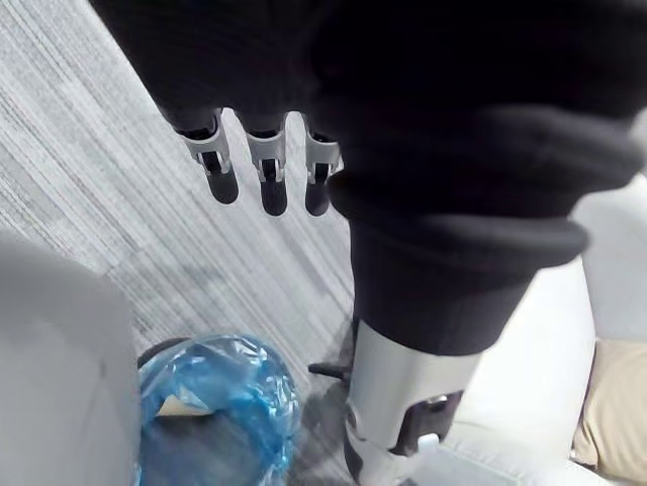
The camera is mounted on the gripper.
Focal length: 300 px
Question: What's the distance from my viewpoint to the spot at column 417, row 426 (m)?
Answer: 0.080 meters

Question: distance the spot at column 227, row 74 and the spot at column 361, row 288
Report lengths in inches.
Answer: 2.1 inches

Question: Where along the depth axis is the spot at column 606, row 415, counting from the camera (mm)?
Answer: 623 millimeters

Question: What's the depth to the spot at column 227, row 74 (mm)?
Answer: 64 millimeters

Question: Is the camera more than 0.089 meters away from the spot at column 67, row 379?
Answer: Yes

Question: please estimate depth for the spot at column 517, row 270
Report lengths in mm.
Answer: 57 millimeters

